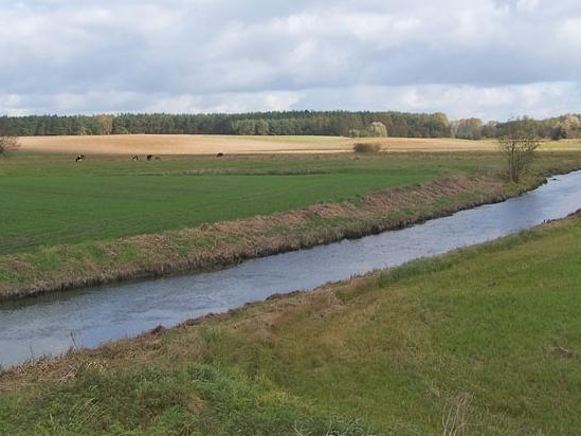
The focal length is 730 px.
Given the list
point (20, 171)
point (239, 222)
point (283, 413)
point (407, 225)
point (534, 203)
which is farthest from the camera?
point (20, 171)

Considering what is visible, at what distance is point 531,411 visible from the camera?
34.5 ft

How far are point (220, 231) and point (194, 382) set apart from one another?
21968mm

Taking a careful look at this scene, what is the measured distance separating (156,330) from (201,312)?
3.50 meters

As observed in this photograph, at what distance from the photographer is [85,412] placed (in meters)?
8.95

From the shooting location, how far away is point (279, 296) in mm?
21282

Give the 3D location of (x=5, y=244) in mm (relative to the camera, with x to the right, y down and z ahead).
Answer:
(-10415, 988, 26928)

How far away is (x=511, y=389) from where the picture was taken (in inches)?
442

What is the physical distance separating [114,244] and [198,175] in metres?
35.7

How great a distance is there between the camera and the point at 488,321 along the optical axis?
47.2 ft

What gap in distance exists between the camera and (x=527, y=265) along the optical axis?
1941 centimetres

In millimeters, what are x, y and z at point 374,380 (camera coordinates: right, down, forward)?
(1377, 2675, 12097)

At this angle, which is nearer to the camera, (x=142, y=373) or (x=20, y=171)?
(x=142, y=373)

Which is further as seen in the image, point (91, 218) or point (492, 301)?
point (91, 218)

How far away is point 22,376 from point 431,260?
13.3 metres

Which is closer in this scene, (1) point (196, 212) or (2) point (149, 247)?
(2) point (149, 247)

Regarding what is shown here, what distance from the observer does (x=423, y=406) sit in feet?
35.7

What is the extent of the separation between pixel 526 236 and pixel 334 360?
51.5 ft

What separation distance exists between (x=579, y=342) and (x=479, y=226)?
1067 inches

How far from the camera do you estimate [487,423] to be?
10084 millimetres

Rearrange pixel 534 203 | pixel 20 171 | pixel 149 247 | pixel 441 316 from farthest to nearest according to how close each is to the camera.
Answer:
pixel 20 171 > pixel 534 203 > pixel 149 247 > pixel 441 316

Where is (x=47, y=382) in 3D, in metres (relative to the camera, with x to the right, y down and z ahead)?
(-3.60, 2.43, 10.87)

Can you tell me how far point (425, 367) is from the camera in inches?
486
